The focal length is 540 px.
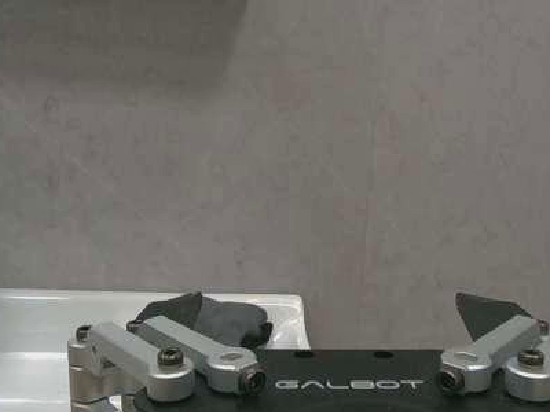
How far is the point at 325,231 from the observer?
27.66 inches

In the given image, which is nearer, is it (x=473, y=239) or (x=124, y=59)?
(x=124, y=59)

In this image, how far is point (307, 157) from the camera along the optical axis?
680 mm

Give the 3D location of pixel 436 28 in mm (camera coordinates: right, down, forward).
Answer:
(205, -226, 662)

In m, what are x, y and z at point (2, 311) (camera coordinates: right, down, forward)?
(-0.316, 0.121, 0.645)

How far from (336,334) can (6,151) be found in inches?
18.38

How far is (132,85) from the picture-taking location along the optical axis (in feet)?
2.075

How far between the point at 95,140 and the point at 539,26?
0.580 m

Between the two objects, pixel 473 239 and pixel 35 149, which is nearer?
pixel 35 149

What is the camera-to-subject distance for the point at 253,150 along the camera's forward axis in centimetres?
67.0

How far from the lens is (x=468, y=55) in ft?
2.212

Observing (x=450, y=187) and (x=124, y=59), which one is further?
(x=450, y=187)

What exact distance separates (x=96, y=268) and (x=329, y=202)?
300mm

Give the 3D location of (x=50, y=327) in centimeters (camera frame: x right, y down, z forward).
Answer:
(-26.4, 14.2, 65.4)

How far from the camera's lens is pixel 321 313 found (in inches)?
28.45

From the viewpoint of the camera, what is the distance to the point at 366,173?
0.694 m

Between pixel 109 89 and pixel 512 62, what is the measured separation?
0.509 metres

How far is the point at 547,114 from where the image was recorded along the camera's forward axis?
0.701 metres

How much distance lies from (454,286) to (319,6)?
0.416 meters

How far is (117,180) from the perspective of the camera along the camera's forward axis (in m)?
0.657

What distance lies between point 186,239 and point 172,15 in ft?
0.886
